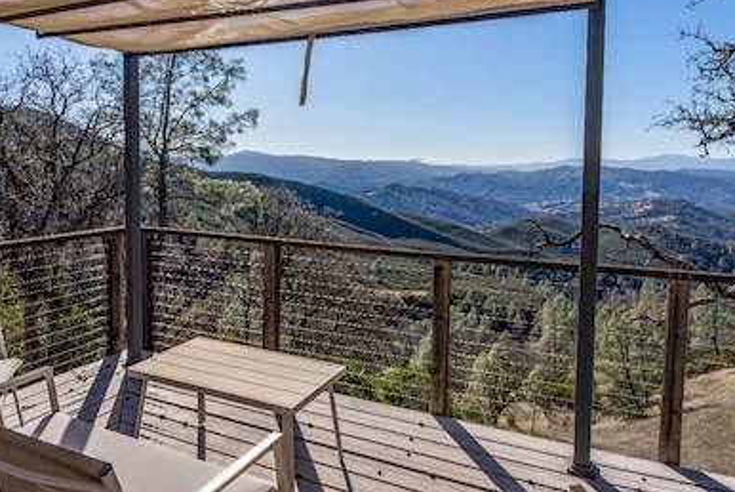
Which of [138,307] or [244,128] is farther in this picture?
[244,128]

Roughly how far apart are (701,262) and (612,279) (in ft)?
12.9

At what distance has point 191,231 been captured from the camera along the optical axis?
4140mm

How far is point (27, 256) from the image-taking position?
8406 millimetres

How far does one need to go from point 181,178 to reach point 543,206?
6555mm

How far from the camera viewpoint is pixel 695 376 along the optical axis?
30.5ft

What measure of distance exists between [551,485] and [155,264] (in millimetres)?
3157

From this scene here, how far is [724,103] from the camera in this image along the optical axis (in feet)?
19.3

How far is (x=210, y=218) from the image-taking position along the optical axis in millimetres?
10504

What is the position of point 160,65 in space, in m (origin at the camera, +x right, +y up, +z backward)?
(-3.86, 3.38, -10.03)

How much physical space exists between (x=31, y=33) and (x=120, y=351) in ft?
7.74

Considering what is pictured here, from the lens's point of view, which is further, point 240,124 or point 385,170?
point 385,170

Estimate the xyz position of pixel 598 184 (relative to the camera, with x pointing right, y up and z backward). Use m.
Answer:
(1.08, 0.30, -2.61)

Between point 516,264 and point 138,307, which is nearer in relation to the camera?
point 516,264

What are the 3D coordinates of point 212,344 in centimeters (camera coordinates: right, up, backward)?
(-83, -51, -305)

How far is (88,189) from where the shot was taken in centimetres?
930

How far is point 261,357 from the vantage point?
2.88 meters

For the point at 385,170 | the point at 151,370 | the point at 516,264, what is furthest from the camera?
the point at 385,170

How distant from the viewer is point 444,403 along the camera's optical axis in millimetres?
3469

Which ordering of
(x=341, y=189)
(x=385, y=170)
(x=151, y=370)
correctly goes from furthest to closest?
(x=385, y=170) → (x=341, y=189) → (x=151, y=370)

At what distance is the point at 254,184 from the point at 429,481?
31.6 feet

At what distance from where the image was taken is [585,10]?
2.49 m

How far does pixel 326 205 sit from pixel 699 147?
25.2 feet
